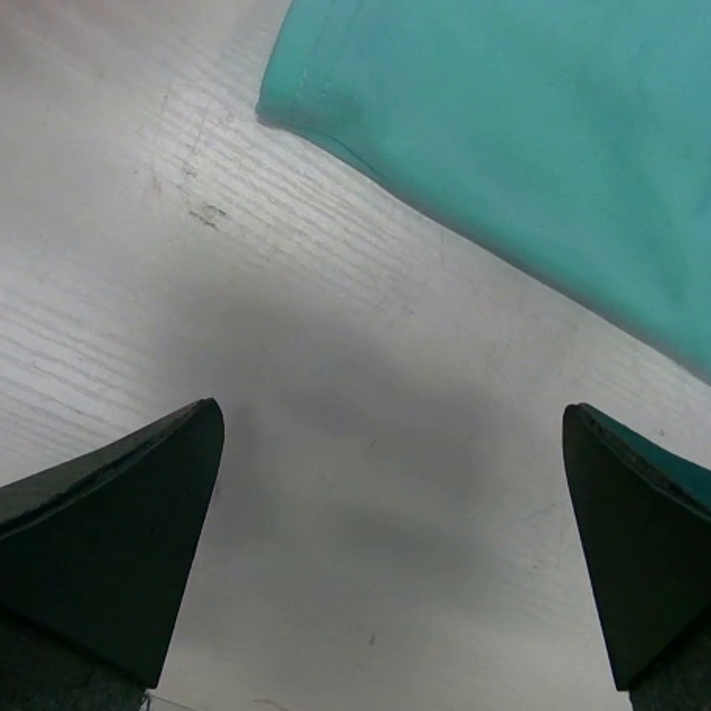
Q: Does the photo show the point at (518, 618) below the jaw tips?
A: Yes.
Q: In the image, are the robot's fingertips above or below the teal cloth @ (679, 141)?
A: In the image, the robot's fingertips are below the teal cloth @ (679, 141).
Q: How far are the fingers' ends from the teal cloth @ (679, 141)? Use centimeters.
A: Something like 13.3 cm.
